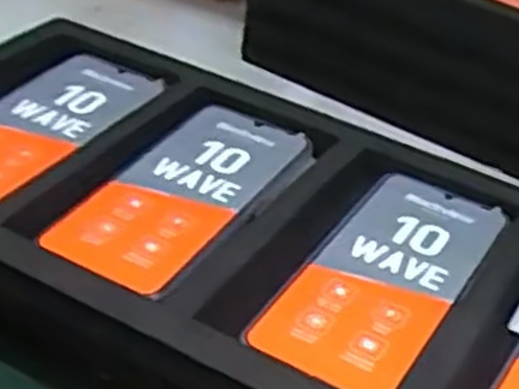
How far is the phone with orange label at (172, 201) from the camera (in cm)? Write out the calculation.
Endpoints: (37, 243), (307, 140)
Actual size ≈ 16.2 cm
Apparent size = √((307 − 37)² + (243 − 140)²) = 289 px
Focal length ≈ 930 px
Distance = focal length × actual size / apparent size = 930 × 16.2 / 289 = 52.1 cm
